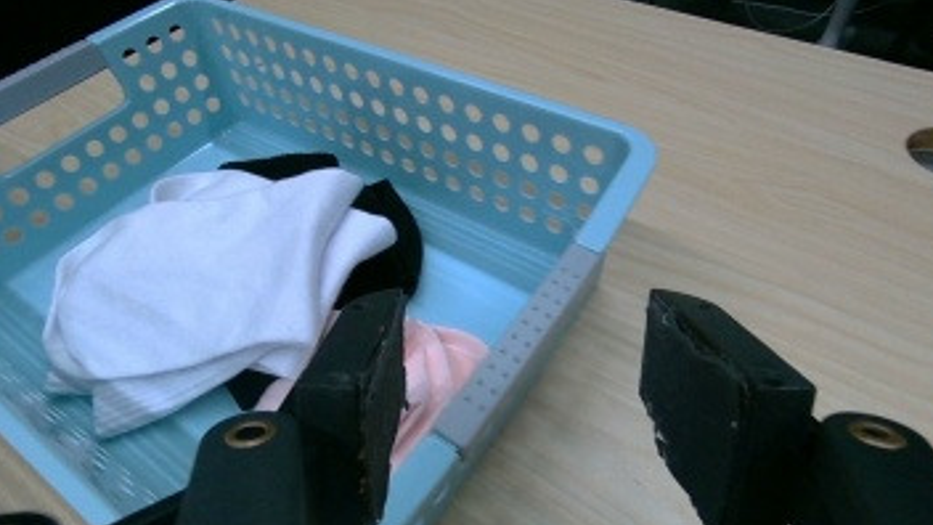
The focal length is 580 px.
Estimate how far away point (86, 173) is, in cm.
31.7
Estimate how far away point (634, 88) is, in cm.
38.3
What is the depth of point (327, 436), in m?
0.073
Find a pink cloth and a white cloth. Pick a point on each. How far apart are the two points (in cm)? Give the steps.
Pink cloth: pixel (436, 364), depth ≈ 23.6 cm
White cloth: pixel (197, 285), depth ≈ 24.4 cm
Offset across the image ≈ 10.7 cm
Depth offset = 24.4 − 23.6 = 0.8 cm
Total distance = √(offset across the image² + depth offset²) = √(10.7² + 0.8²) = 10.7 cm
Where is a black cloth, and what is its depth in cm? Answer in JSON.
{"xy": [404, 247], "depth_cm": 27.8}
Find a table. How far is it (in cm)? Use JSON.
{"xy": [762, 149], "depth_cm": 33.8}
